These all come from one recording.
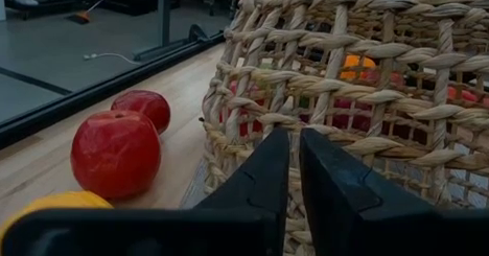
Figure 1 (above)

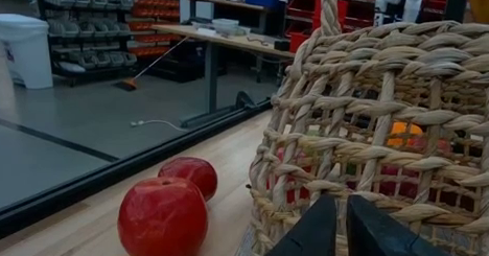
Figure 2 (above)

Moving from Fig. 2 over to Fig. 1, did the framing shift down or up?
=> down
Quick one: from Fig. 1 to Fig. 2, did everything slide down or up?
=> down
